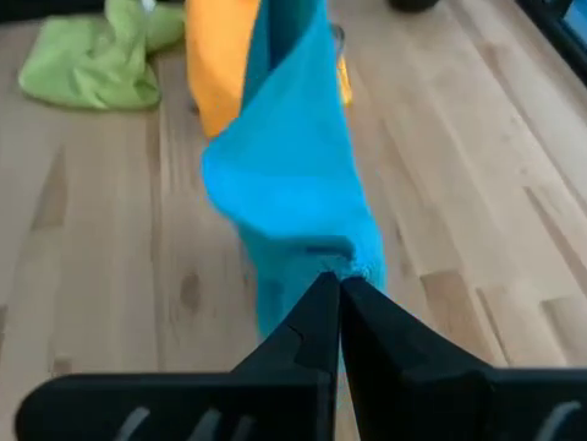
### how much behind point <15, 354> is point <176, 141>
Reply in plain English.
Taking point <15, 354> as the reference, point <176, 141> is farther away by 10.8 centimeters.

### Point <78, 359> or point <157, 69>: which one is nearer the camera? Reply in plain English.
In the comparison between point <78, 359> and point <157, 69>, the closer to the camera is point <78, 359>.

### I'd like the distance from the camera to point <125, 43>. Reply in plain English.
The range from the camera to point <125, 43> is 47.6 centimeters.

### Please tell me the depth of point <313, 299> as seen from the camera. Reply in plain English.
From where the picture was taken, point <313, 299> is about 8.6 centimeters away.

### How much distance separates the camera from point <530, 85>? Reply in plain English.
The picture puts point <530, 85> at a depth of 46.0 centimeters.

